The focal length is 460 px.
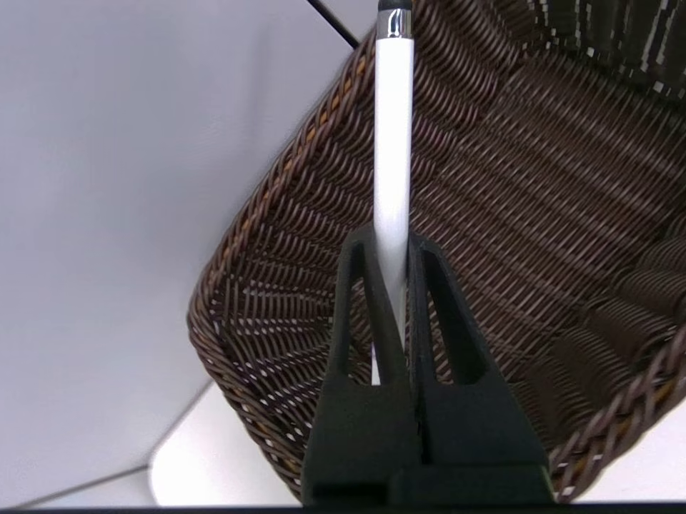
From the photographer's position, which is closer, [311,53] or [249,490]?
[311,53]

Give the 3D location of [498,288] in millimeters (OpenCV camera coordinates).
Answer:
(95, 19, 279)

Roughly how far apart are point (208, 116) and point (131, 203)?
0.055 metres

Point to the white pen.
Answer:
(394, 143)

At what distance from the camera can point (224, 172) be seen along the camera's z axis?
0.240 meters

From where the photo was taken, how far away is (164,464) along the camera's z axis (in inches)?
16.97

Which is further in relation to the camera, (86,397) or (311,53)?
(86,397)

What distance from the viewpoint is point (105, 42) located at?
16.7cm

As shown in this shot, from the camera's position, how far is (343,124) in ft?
0.799

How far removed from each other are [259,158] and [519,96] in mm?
168

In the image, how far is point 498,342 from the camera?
0.898 ft

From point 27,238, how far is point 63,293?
1.64 inches

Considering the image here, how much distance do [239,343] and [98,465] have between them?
0.219 m

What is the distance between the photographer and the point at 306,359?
293 millimetres

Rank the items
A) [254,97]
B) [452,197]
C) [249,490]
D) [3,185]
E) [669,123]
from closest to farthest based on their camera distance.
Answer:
[3,185] < [254,97] < [669,123] < [452,197] < [249,490]

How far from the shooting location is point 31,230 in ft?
0.653

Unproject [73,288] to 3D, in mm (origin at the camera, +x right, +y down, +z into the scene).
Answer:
(-136, 16, 235)

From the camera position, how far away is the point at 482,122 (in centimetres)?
29.8
